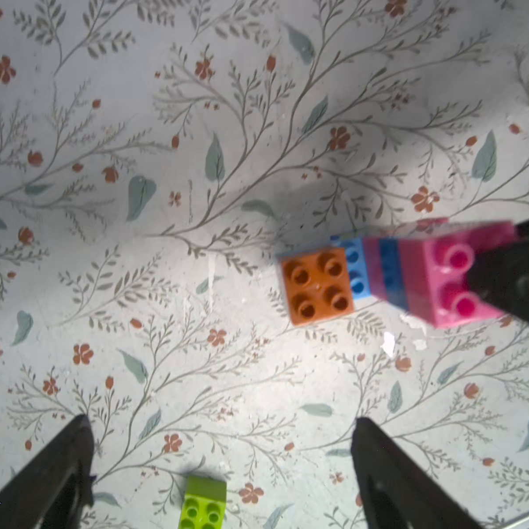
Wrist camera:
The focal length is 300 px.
**Question:** Would 'it's to the left of the orange brick at (316,286)' be a correct hint for locating the loose lime green brick at (205,501) in this photo?
(A) no (B) yes
**Answer:** B

**Question:** If the loose lime green brick at (205,501) were nudged slightly to the right from the camera's view, would the loose lime green brick at (205,501) and the orange brick at (316,286) end up further apart or closer together?
(A) further apart (B) closer together
**Answer:** B

**Question:** Scanning this photo from top to bottom, which do you reach first, the orange brick at (316,286) or the loose lime green brick at (205,501)?
(A) the loose lime green brick (B) the orange brick
**Answer:** B

**Question:** If you set aside whichever of the orange brick at (316,286) and the loose lime green brick at (205,501) is farther from the camera, is the orange brick at (316,286) what remains?
(A) no (B) yes
**Answer:** B

**Question:** Treated as a south-up map, would the orange brick at (316,286) lie to the north of the loose lime green brick at (205,501)?
(A) yes (B) no
**Answer:** B

